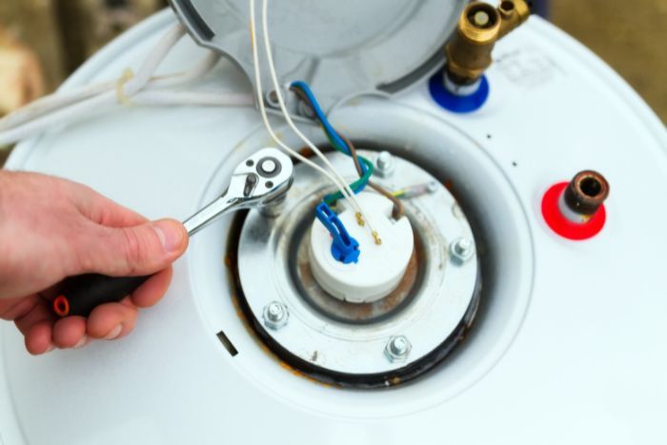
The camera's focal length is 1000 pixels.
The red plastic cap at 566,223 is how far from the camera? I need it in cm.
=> In camera coordinates, the red plastic cap at 566,223 has a depth of 58.4cm.
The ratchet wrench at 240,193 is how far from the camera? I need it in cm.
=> In camera coordinates, the ratchet wrench at 240,193 has a depth of 56.6cm.
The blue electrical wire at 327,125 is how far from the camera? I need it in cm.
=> In camera coordinates, the blue electrical wire at 327,125 has a depth of 59.6cm.
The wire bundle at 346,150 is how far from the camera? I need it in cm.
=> In camera coordinates, the wire bundle at 346,150 has a depth of 60.6cm.
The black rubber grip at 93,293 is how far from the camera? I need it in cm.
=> In camera coordinates, the black rubber grip at 93,293 has a depth of 55.7cm.
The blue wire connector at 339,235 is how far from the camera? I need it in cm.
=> In camera coordinates, the blue wire connector at 339,235 has a depth of 56.1cm.
